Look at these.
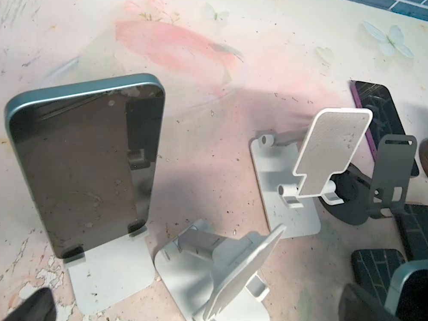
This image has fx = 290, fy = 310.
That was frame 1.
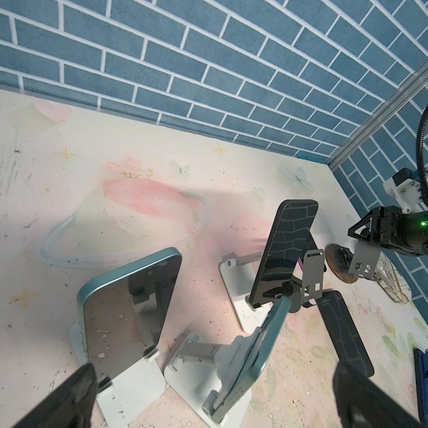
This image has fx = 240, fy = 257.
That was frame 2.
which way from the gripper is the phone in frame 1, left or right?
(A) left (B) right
A
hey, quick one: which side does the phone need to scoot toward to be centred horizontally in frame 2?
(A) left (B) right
A
